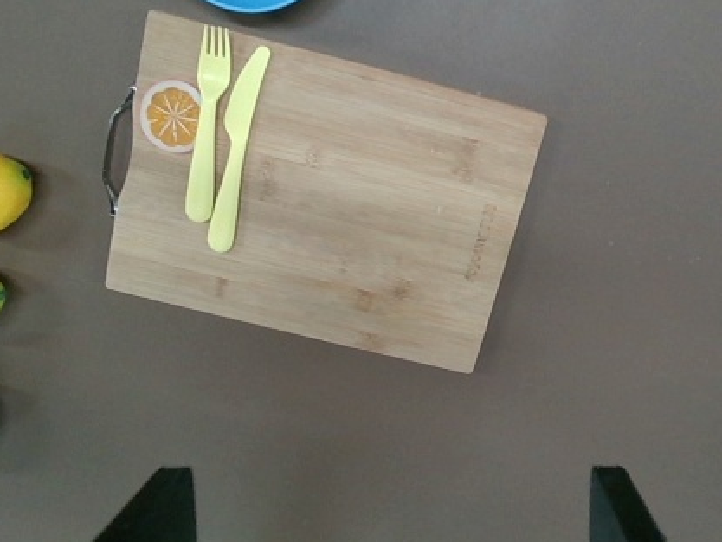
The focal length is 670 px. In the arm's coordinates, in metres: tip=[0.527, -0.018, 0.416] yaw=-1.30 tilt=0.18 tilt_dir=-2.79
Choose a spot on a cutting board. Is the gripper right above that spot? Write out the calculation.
Cutting board: pixel (386, 177)
Going straight down, the gripper lands at: (416, 172)
Error right in the image ≈ -0.025 m
Error up in the image ≈ -0.003 m
Image right, in the arm's axes = (cos(yaw), sin(yaw)) = (cos(-1.30), sin(-1.30)) = (0.267, -0.964)
Image up, in the arm's axes = (-sin(yaw), cos(yaw)) = (0.964, 0.267)
Move = error right · image right + error up · image up = -0.025 · (0.267, -0.964) + (-0.003) · (0.964, 0.267) = (-0.010, 0.023) m
New position = tip + move = (0.527, -0.018) + (-0.010, 0.023) = (0.517, 0.005) m
Distance to move = √((-0.010)² + 0.023²) = 0.025 m
Lined up (within 0.02 m)? 0.025 ≥ 0.02, so no
